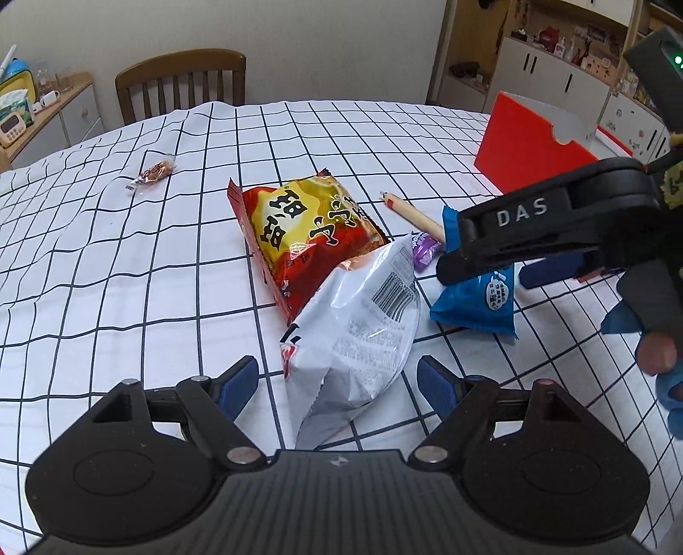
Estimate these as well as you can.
| camera depth of the spot at (485, 68) | 2.15m. |
| the spot at (426, 382) distance to camera | 0.13m. |
| far object the spot at (548, 90) vs the spot at (444, 65) | The spot at (444, 65). |
| the spot at (272, 403) camera distance | 0.16m. |
| range the spot at (426, 382) to the spot at (444, 65) | 3.15m. |
